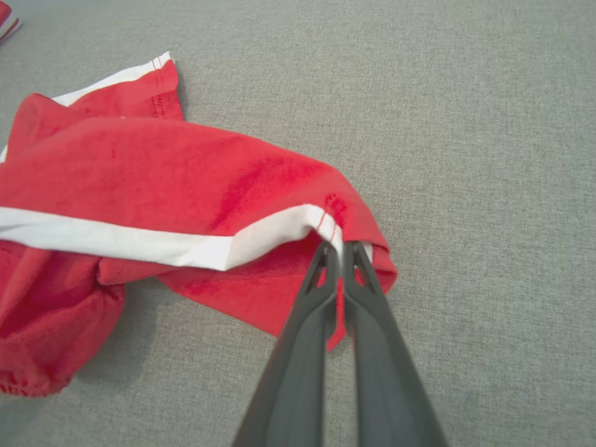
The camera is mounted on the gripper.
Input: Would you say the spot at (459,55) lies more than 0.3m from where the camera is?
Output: no
